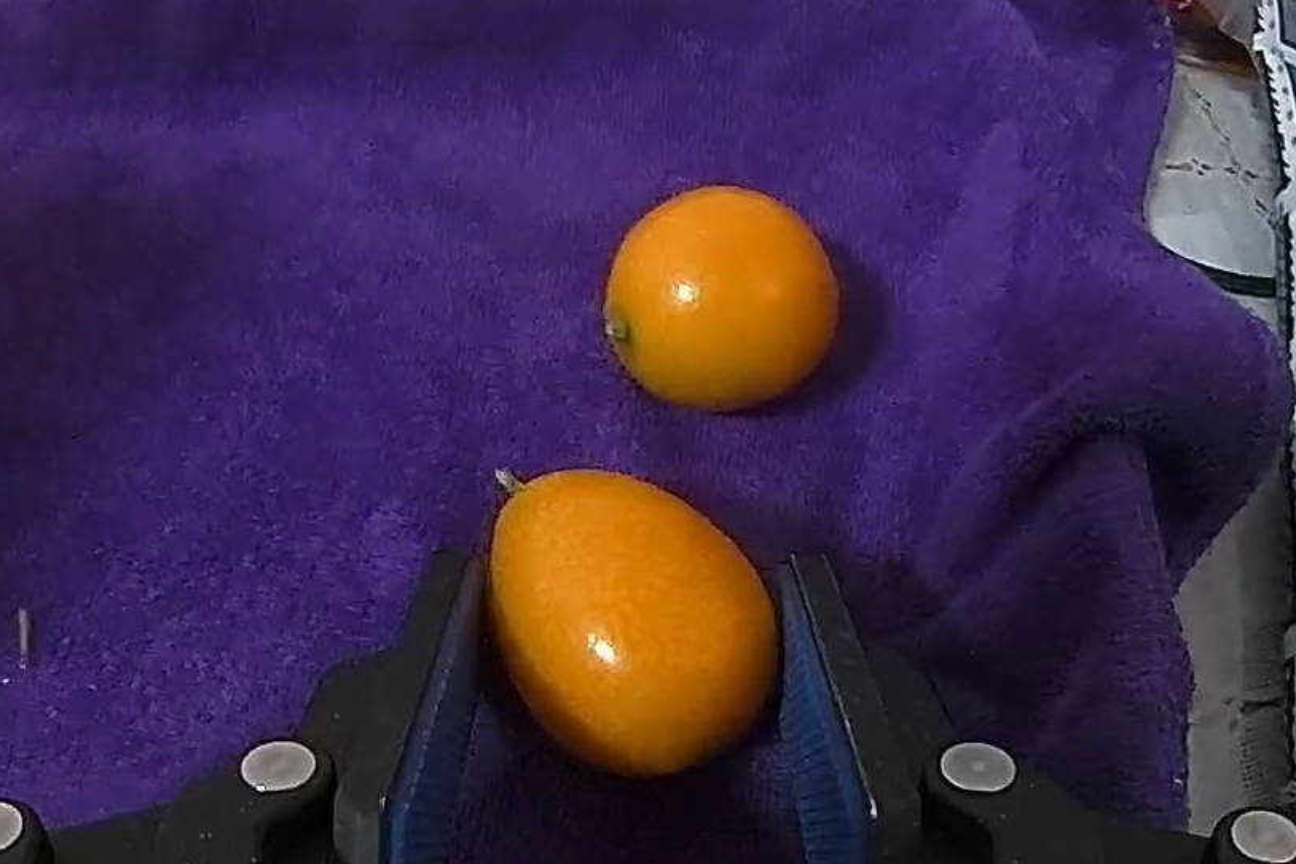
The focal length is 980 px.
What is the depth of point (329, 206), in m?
0.186
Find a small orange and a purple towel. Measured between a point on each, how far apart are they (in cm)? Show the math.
Small orange: pixel (718, 292), depth ~ 13.7 cm
Purple towel: pixel (257, 243), depth ~ 18.1 cm
Offset in the image plane ~ 8.5 cm
Depth offset = 18.1 - 13.7 = 4.4 cm
Total distance = sqrt(offset in the image plane**2 + depth offset**2) = sqrt(8.5**2 + 4.4**2) = 9.6 cm
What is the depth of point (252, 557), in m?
0.138
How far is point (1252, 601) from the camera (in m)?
0.129
